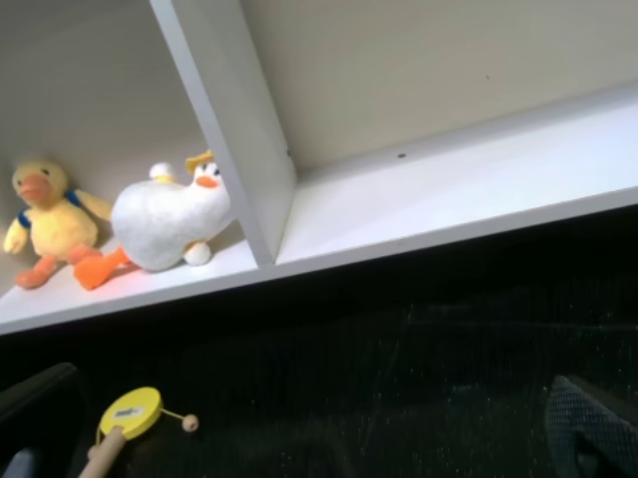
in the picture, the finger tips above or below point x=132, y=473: above
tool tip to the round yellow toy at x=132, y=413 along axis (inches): 6.6
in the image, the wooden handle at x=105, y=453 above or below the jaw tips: below
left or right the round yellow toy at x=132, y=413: left
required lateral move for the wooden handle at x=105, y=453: left
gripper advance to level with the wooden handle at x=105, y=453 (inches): 5.0
